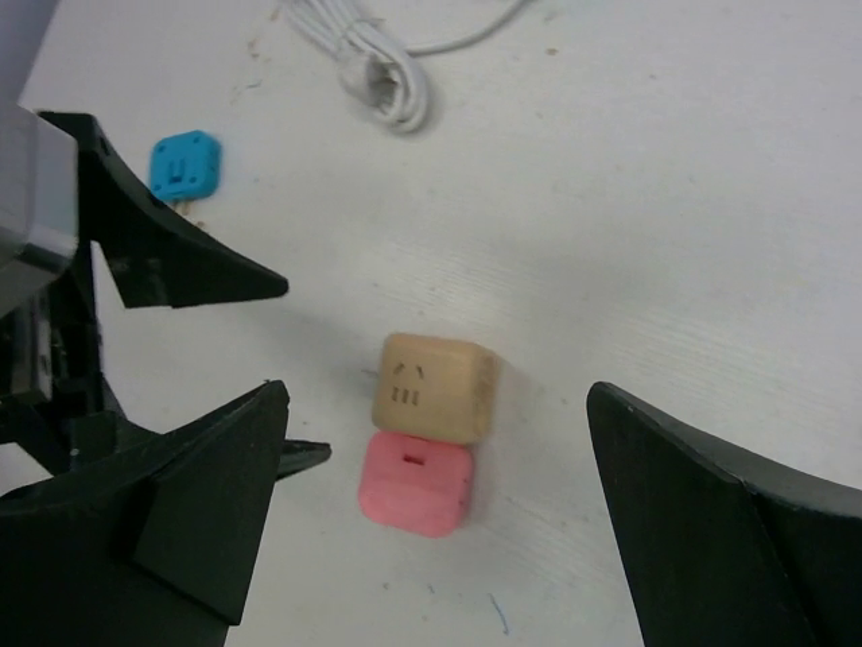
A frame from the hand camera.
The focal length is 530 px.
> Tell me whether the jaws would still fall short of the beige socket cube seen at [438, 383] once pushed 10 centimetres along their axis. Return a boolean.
False
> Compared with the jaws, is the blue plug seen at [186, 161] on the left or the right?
Left
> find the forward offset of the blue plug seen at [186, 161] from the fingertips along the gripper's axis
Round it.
Roughly 0.31 metres
